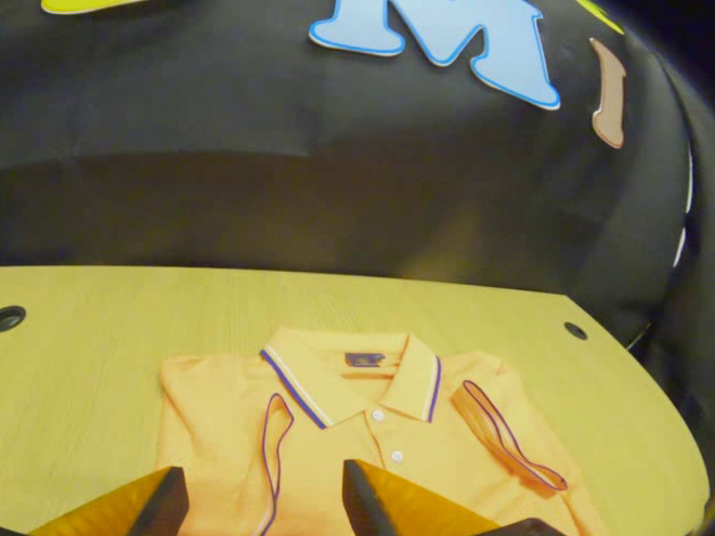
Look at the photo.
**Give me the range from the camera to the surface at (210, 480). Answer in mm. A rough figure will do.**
165 millimetres

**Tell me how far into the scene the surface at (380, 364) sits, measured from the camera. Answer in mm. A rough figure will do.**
319 millimetres

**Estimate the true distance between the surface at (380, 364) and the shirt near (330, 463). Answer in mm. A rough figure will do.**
127 millimetres

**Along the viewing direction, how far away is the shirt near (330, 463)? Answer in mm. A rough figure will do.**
210 millimetres

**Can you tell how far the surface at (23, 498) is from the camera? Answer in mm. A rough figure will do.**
91 millimetres

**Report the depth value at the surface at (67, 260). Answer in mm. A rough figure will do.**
382 millimetres

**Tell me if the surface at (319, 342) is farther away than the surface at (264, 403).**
yep

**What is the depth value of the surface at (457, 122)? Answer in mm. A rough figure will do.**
463 millimetres

